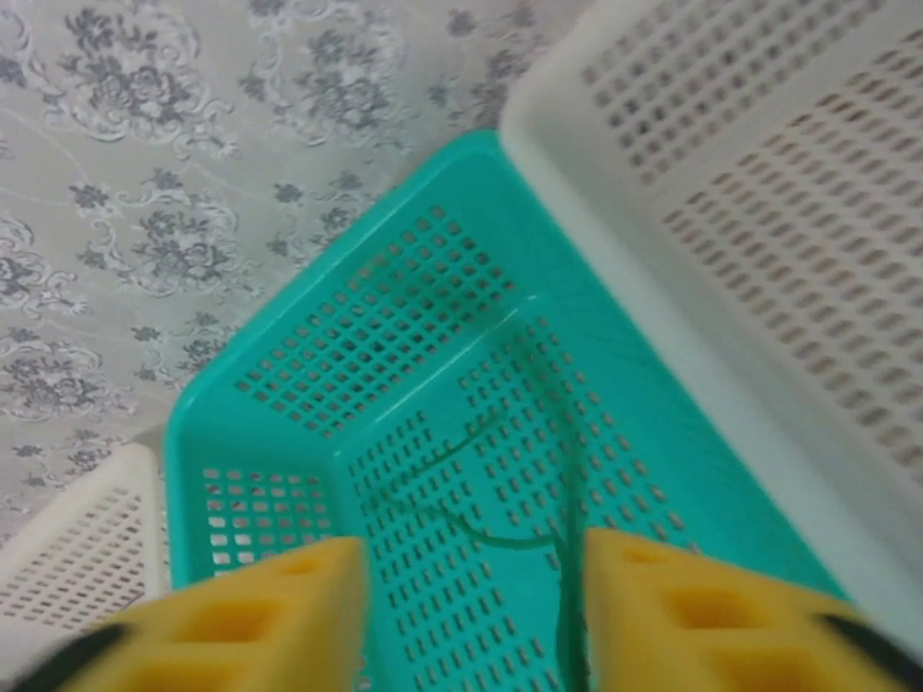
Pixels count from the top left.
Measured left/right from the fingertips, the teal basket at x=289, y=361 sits 10 cm left.
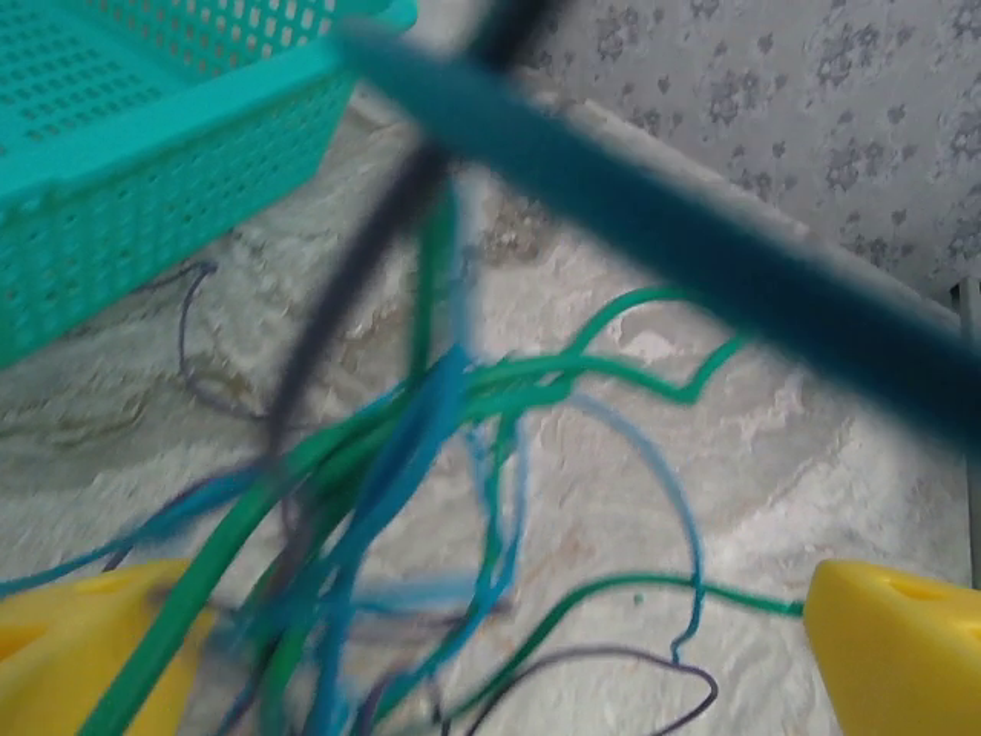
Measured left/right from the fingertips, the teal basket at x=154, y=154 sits 11 cm left.
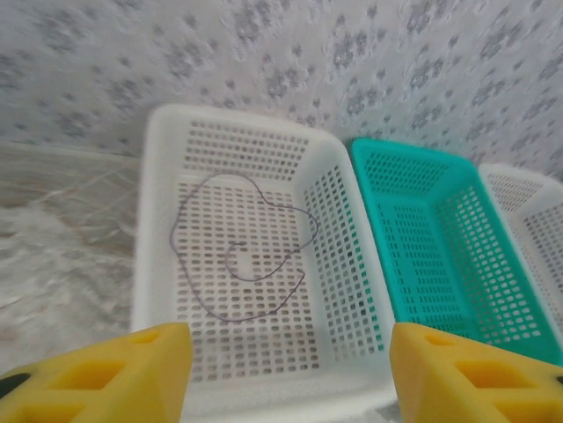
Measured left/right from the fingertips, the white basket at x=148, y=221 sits 13 cm left.
